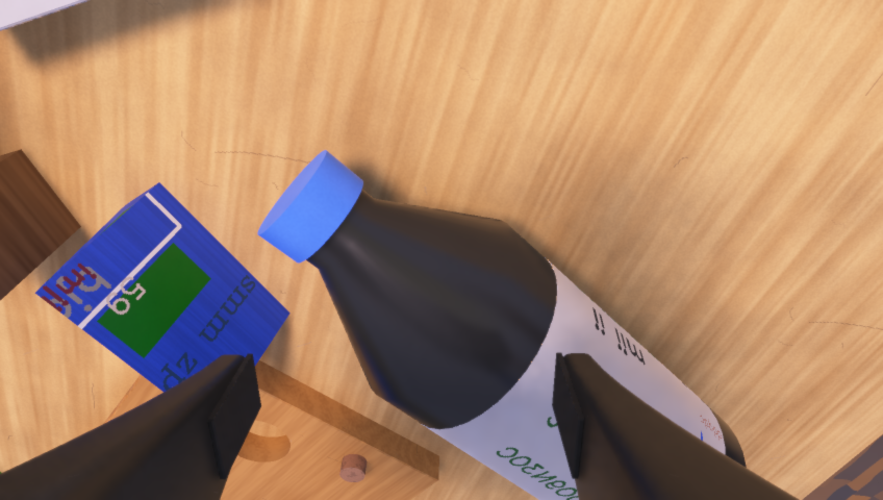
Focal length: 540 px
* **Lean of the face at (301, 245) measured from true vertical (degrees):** 81°
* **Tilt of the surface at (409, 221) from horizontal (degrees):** 81°
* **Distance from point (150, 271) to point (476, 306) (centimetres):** 11.1 centimeters
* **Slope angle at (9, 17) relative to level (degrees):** 1°
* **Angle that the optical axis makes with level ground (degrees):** 56°
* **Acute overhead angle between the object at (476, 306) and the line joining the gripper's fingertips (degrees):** 45°
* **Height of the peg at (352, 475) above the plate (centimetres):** 0.7 centimeters
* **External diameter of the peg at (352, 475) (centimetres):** 1.1 centimeters
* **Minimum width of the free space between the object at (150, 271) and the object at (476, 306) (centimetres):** 4.5 centimeters
